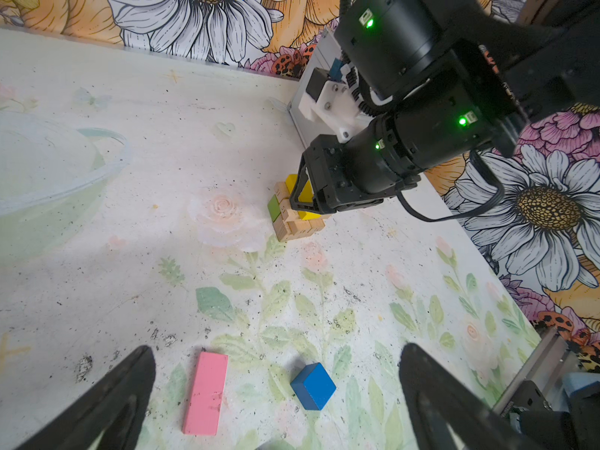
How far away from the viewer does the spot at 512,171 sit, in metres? approximately 0.623 m
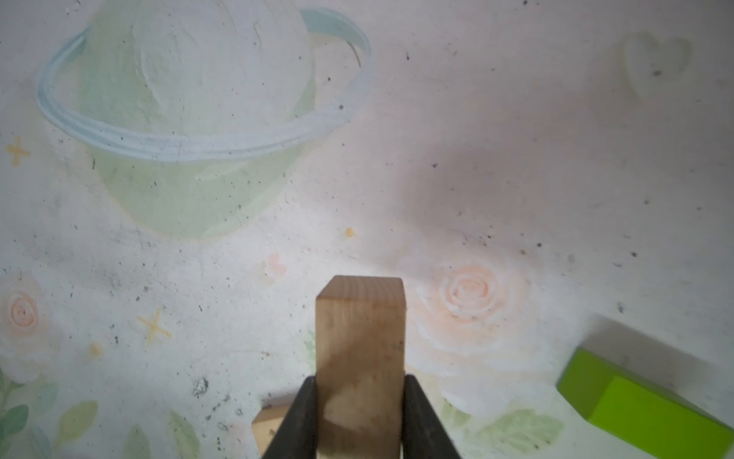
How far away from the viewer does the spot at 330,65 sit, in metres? approximately 0.172 m
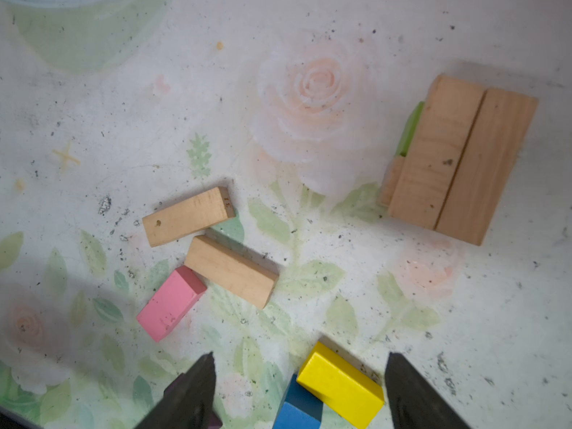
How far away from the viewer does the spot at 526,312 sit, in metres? approximately 0.157 m
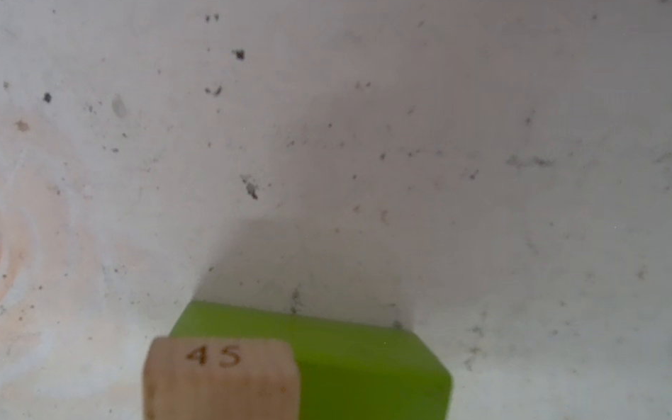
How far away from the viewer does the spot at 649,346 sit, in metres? approximately 0.141 m
